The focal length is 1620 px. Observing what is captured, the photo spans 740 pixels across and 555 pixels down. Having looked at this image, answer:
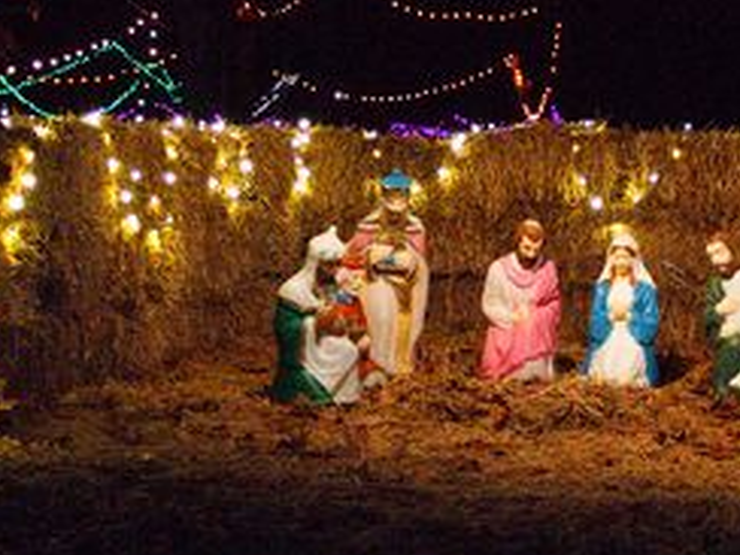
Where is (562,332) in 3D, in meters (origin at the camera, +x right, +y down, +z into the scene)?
(1.88, 0.53, 15.76)

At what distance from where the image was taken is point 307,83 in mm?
26589

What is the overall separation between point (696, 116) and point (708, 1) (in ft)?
7.69

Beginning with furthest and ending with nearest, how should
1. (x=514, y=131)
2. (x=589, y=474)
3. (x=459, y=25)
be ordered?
1. (x=459, y=25)
2. (x=514, y=131)
3. (x=589, y=474)

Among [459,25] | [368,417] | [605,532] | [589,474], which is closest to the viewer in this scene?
[605,532]

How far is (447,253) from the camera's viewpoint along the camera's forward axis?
52.5 feet

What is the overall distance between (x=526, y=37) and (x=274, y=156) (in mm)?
16530

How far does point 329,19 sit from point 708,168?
12829 mm

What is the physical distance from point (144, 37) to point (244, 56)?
3.59 m

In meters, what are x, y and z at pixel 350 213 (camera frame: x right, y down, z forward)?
(-0.18, -0.62, 15.89)

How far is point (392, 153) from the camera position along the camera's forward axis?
16.1 metres

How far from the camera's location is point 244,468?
9.63 meters

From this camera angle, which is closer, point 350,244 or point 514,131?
point 350,244

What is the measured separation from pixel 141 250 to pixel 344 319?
6.34 feet

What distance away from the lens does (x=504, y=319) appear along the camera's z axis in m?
13.0

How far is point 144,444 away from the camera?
10.4 m

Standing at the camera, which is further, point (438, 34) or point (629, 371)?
point (438, 34)

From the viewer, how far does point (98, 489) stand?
350 inches

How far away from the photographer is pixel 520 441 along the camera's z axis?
10.7 metres

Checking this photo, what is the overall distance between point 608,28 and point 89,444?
75.6 feet

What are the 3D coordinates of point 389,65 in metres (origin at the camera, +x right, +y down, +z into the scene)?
(0.38, -4.02, 30.85)

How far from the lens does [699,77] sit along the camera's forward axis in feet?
105

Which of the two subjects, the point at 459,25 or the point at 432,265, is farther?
the point at 459,25
